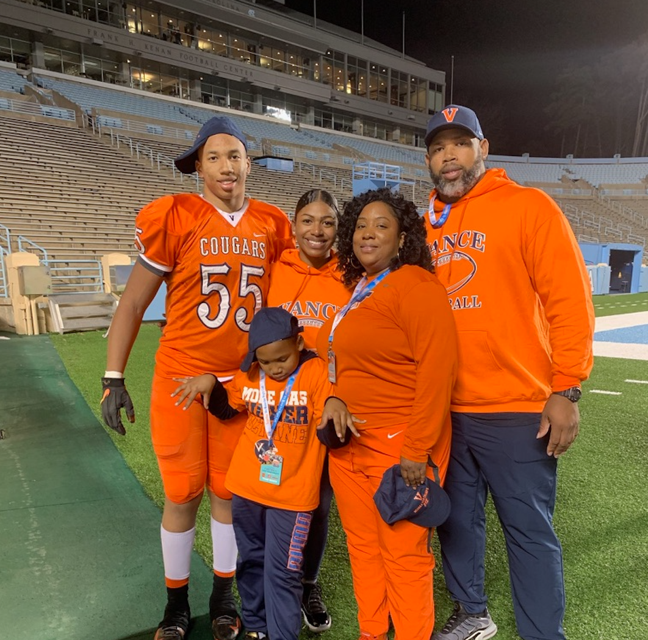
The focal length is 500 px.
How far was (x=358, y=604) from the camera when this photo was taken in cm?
200

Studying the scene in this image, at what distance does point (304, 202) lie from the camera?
2.27 m

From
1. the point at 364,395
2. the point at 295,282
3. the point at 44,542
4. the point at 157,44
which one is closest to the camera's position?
the point at 364,395

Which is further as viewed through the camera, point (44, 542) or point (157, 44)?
point (157, 44)

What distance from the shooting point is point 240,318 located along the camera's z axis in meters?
2.14

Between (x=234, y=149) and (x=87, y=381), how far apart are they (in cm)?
521

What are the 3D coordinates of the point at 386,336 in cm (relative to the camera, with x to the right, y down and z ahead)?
(22, 6, 176)

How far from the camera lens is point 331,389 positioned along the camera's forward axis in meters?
1.89

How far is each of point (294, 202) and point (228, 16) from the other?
17.3 m

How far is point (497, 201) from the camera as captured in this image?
1.96 meters

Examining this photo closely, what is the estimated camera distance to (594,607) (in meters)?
2.26

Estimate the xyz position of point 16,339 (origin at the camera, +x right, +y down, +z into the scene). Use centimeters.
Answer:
(-562, 36, 905)

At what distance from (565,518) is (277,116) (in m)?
35.4

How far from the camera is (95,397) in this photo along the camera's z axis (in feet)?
18.7

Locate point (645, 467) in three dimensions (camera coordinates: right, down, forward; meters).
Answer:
(2.48, 1.14, 3.82)

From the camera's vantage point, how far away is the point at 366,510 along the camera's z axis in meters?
1.89

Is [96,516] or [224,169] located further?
[96,516]

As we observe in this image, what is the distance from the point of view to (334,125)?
38.3 metres

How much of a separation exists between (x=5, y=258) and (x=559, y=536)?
10.4 metres

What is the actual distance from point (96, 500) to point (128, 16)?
109 feet

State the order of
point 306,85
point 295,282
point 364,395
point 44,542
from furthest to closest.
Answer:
point 306,85 → point 44,542 → point 295,282 → point 364,395

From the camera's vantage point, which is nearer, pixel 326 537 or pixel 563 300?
pixel 563 300

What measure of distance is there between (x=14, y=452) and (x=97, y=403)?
128 centimetres
